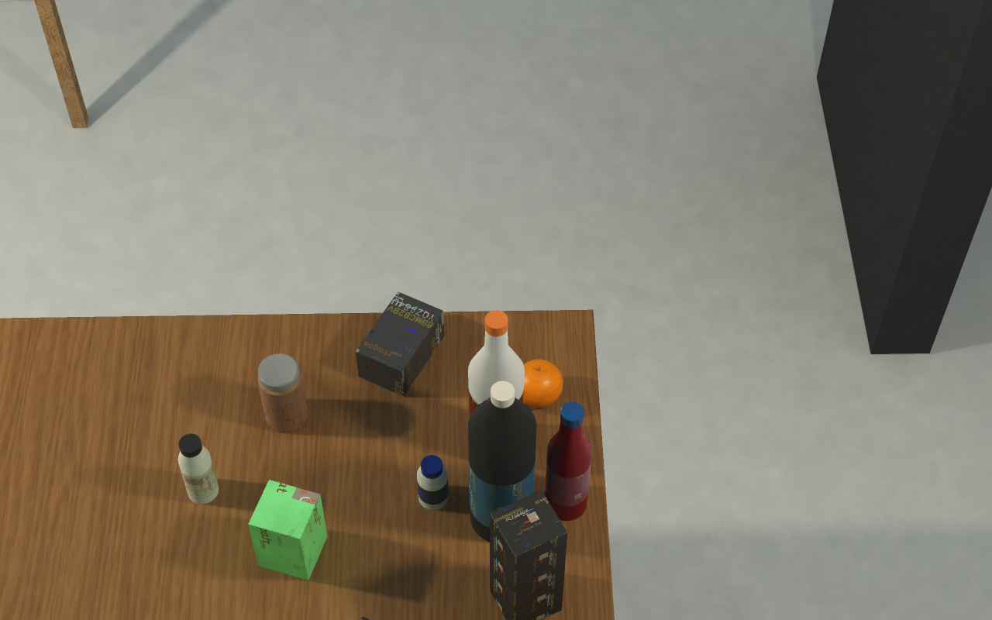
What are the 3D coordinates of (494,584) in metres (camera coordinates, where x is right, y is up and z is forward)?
(-0.003, -0.365, 2.128)

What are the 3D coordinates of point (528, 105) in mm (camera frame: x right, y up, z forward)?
(79, 490, 3830)

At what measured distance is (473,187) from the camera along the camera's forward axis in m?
3.67

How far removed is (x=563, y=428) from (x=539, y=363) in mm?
249

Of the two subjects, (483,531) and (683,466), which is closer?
(483,531)

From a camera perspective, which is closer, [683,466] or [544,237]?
[683,466]

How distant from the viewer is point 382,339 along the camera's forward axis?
2339 millimetres

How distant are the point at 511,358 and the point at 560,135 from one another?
1719 mm

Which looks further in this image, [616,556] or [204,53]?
[204,53]

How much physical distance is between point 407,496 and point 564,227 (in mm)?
1444

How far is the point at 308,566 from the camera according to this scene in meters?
2.16

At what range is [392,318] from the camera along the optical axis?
236.2 cm

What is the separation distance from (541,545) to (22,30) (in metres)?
2.55

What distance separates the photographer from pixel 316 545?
2171 mm

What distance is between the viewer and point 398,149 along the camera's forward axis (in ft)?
12.28

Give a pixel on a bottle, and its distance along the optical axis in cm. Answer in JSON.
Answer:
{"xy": [500, 455], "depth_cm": 202.6}

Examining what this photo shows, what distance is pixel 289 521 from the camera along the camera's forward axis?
6.889ft

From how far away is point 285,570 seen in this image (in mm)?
2172
